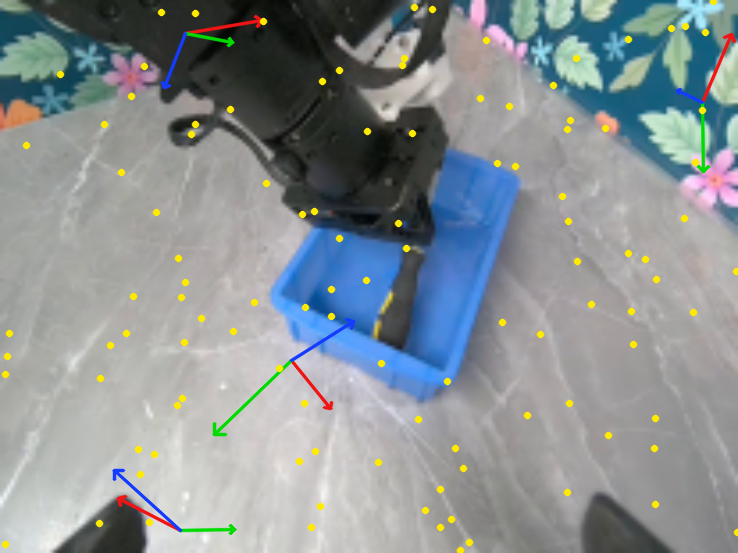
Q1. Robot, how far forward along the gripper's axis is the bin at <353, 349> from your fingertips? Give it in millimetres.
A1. approx. 168mm

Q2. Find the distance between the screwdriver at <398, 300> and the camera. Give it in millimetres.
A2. approx. 330mm

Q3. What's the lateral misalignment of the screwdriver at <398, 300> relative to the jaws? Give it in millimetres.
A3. right 36mm

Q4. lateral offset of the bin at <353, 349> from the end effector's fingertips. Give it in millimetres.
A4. right 2mm

